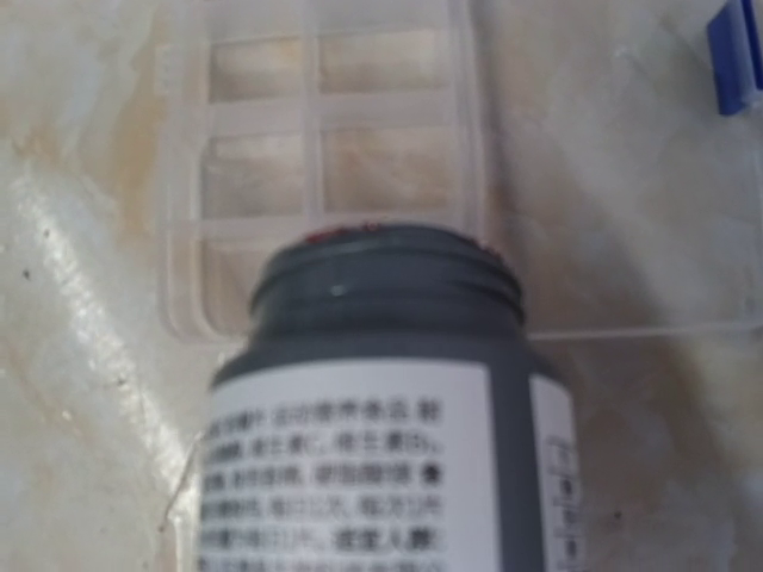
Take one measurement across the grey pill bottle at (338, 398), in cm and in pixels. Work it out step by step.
Real size ≈ 4.5 cm
Opposite edges: (211, 398), (570, 398)
Size in pixels = 570 − 211 = 359 px
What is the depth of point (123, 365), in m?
0.143
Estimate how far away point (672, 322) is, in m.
0.135
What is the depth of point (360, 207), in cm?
14.1
